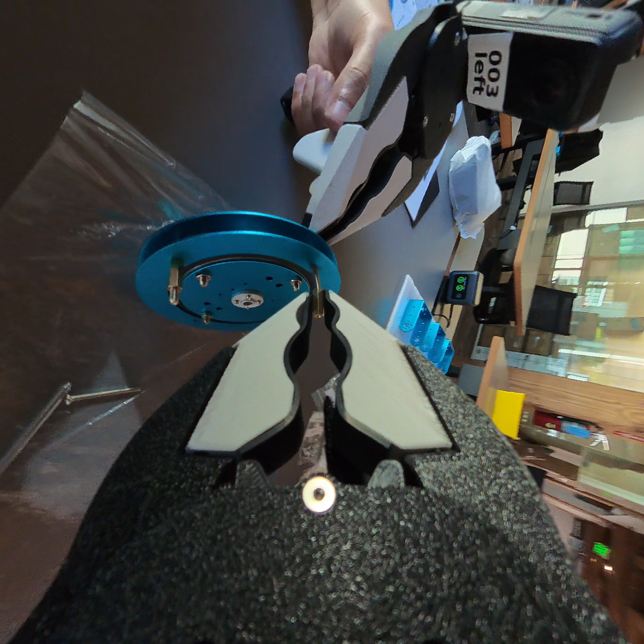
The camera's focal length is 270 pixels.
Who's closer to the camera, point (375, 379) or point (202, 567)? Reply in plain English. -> The nearer to the camera, of point (375, 379) and point (202, 567), is point (202, 567).
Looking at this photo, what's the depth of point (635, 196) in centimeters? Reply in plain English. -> The scene depth at point (635, 196) is 381.6 cm.
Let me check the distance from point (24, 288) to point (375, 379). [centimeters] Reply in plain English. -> The 3D distance between point (24, 288) and point (375, 379) comes to 18.6 cm.
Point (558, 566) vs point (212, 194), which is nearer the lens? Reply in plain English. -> Looking at point (558, 566) and point (212, 194), the camera sits closer to point (558, 566).
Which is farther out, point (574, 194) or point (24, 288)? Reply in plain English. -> In terms of distance to the camera, between point (574, 194) and point (24, 288) the larger belongs to point (574, 194).
